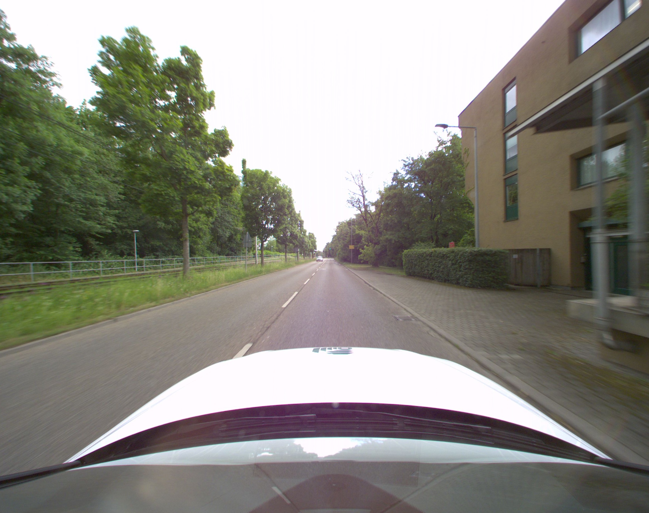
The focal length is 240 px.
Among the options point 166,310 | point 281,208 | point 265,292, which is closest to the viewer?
point 166,310

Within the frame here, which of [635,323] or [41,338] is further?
[41,338]

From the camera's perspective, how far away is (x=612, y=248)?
994 cm

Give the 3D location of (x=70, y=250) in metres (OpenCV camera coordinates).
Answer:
(-19.85, -0.36, 18.62)

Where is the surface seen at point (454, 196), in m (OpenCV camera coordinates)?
(11.34, -5.22, 21.97)

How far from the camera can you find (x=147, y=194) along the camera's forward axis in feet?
32.7

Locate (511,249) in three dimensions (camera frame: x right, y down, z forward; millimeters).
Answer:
(8921, -268, 11845)

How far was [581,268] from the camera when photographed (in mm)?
10896

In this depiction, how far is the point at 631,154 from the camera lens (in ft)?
10.1

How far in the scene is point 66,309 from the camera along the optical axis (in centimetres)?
572

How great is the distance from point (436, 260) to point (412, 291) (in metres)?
3.94

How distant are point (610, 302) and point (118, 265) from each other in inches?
1206

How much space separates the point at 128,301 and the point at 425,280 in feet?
43.9

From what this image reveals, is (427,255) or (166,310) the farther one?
(427,255)

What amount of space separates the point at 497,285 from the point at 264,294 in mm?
10156

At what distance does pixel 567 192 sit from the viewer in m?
11.0

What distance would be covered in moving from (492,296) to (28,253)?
29.8 metres

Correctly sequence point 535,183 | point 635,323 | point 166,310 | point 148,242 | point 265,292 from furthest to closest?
1. point 148,242
2. point 535,183
3. point 265,292
4. point 166,310
5. point 635,323

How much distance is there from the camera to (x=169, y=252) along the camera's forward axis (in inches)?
1200

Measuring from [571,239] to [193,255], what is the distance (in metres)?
39.0

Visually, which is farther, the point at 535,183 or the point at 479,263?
the point at 535,183

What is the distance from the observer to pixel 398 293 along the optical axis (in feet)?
32.2

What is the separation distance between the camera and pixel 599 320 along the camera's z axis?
125 inches
